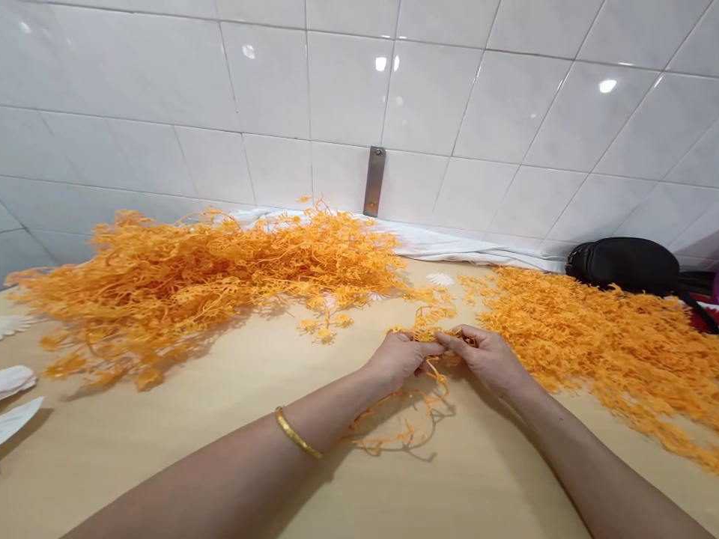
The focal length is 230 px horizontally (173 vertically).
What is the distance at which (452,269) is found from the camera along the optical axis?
54.6cm

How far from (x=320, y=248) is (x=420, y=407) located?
326mm

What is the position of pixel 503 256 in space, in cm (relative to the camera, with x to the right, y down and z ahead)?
(35.7, -4.4, 54.6)

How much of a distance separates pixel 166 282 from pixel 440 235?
544mm

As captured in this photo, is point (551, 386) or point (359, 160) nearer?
point (551, 386)

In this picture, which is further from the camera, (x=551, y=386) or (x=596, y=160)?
(x=596, y=160)

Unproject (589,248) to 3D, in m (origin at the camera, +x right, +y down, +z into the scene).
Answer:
(0.540, -0.067, 0.494)

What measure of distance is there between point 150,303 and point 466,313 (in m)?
0.46

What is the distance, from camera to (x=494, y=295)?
454 millimetres

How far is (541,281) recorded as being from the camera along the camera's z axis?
465 mm

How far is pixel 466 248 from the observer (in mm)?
580

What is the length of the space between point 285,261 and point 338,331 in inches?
7.78

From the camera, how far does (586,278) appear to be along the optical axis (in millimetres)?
483

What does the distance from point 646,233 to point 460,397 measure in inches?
28.39

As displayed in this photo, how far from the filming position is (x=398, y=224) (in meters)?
0.58

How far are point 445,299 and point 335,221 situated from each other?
0.29 metres

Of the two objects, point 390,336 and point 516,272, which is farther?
point 516,272

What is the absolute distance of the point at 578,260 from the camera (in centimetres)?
50.1

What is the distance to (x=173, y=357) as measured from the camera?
0.976 feet

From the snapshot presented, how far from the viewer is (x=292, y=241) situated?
1.411 feet

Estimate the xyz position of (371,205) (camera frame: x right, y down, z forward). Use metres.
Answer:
(0.030, -0.205, 0.572)
